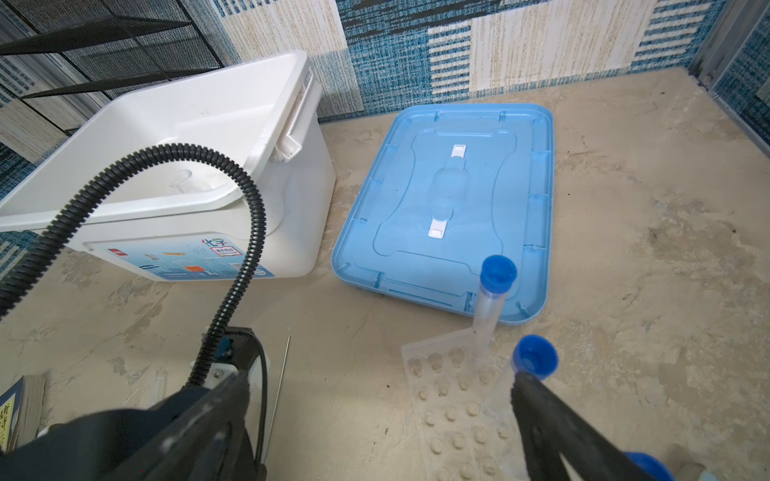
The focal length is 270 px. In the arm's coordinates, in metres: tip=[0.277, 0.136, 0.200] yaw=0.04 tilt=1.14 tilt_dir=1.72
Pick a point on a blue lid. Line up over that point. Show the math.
Blue lid: at (455, 197)
Going straight down, the gripper lands at: (428, 432)
Gap right in the picture ~ 0.066 m
Gap up in the picture ~ 0.246 m
Picture right, in the arm's axes = (cos(yaw), sin(yaw)) = (cos(0.04), sin(0.04)) = (0.999, 0.040)
Picture up, in the arm's axes = (-sin(yaw), cos(yaw)) = (-0.040, 0.999)
Move = gap right * picture right + gap up * picture up = 0.066 * (0.999, 0.040) + 0.246 * (-0.040, 0.999) = (0.056, 0.248) m
New position = tip + move = (0.277, 0.136) + (0.056, 0.248) = (0.333, 0.384) m
Length of the move = sqrt(0.056**2 + 0.248**2) = 0.254 m
Already lined up (within 0.02 m)? 0.254 >= 0.02, so no
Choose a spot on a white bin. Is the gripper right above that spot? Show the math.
White bin: at (169, 226)
Going straight down, the gripper lands at: (428, 432)
Gap right in the picture ~ -0.215 m
Gap up in the picture ~ 0.150 m
Picture right, in the arm's axes = (cos(yaw), sin(yaw)) = (cos(0.04), sin(0.04)) = (0.999, 0.040)
Picture up, in the arm's axes = (-sin(yaw), cos(yaw)) = (-0.040, 0.999)
Move = gap right * picture right + gap up * picture up = -0.215 * (0.999, 0.040) + 0.150 * (-0.040, 0.999) = (-0.221, 0.141) m
New position = tip + move = (0.277, 0.136) + (-0.221, 0.141) = (0.056, 0.277) m
Length of the move = sqrt((-0.221)**2 + 0.141**2) = 0.262 m
Lined up (within 0.02 m)? 0.262 >= 0.02, so no
